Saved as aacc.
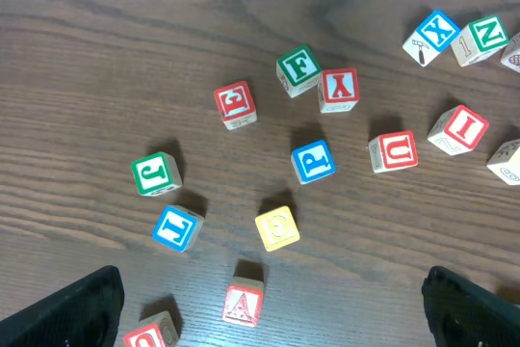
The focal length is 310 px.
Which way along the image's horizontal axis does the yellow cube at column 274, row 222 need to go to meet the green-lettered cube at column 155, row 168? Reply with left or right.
left

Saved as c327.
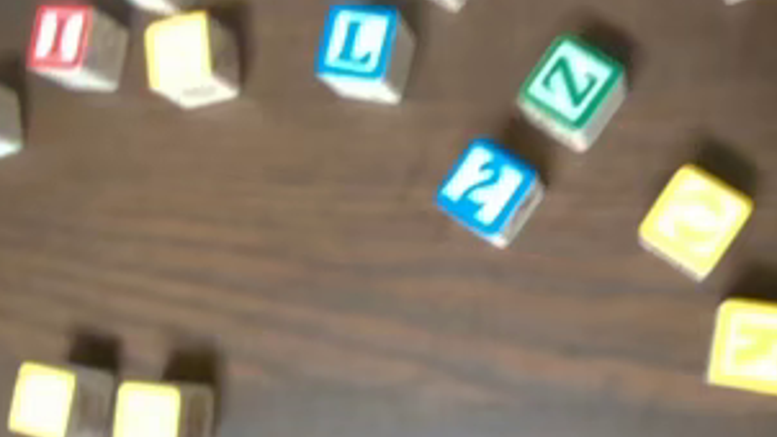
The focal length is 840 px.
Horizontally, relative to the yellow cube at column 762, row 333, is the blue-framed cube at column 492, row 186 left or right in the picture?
left

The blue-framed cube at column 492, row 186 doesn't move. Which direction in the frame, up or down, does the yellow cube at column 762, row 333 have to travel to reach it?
up

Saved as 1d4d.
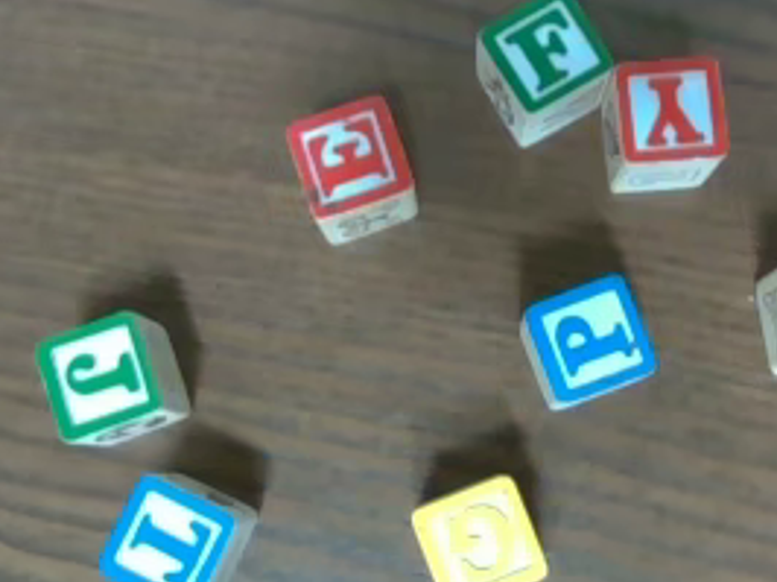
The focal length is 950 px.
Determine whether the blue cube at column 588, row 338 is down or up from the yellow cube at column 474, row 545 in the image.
up

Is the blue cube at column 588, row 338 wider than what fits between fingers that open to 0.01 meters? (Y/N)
Y

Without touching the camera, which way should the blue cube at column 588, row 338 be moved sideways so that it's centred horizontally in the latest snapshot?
left

